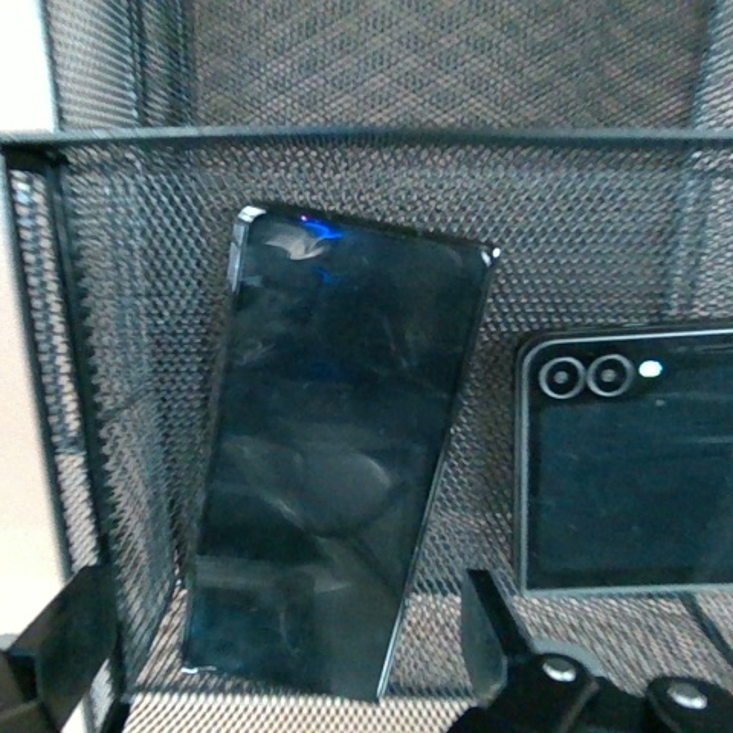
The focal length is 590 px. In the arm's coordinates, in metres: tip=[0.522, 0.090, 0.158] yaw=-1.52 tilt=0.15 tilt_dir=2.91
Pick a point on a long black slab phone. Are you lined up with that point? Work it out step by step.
Long black slab phone: at (329, 489)
Going straight down, the gripper lands at: (300, 538)
Gap right in the image ≈ 0.009 m
Gap up in the image ≈ 0.018 m
Image right, in the arm's axes = (cos(yaw), sin(yaw)) = (cos(-1.52), sin(-1.52)) = (0.051, -0.999)
Image up, in the arm's axes = (-sin(yaw), cos(yaw)) = (0.999, 0.051)
Move = gap right × image right + gap up × image up = 0.009 × (0.051, -0.999) + 0.018 × (0.999, 0.051) = (0.018, -0.008) m
Target = tip + move = (0.522, 0.090) + (0.018, -0.008) = (0.540, 0.082) m
Length of the move = √(0.018² + (-0.008)²) = 0.01970 m
Lined up (within 0.02 m)? 0.01970 < 0.02, so yes
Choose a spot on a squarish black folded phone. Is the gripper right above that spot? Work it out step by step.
Squarish black folded phone: at (646, 460)
Going straight down, the gripper lands at: (300, 538)
Gap right in the image ≈ 0.102 m
Gap up in the image ≈ 0.029 m
Image right, in the arm's axes = (cos(yaw), sin(yaw)) = (cos(-1.52), sin(-1.52)) = (0.051, -0.999)
Image up, in the arm's axes = (-sin(yaw), cos(yaw)) = (0.999, 0.051)
Move = gap right × image right + gap up × image up = 0.102 × (0.051, -0.999) + 0.029 × (0.999, 0.051) = (0.034, -0.100) m
Target = tip + move = (0.522, 0.090) + (0.034, -0.100) = (0.556, -0.010) m
Length of the move = √(0.034² + (-0.100)²) = 0.106 m
Lined up (within 0.02 m)? 0.106 ≥ 0.02, so no
